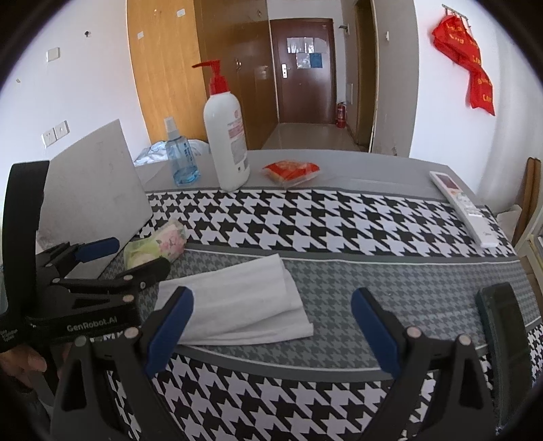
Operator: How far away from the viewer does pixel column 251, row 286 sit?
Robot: 16.8 centimetres
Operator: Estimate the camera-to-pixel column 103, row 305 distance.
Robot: 8.6 centimetres
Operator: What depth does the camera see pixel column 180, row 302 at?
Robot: 9.3 centimetres
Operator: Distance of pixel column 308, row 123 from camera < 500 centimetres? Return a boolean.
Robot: True
